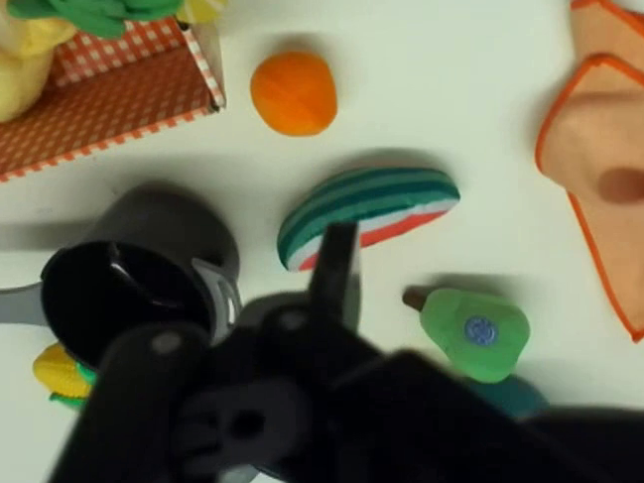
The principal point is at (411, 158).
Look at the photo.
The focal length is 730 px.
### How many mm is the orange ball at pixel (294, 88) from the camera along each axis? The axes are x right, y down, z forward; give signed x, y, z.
[-72, -42, 448]

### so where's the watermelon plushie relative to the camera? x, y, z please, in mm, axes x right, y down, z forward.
[-16, 27, 480]

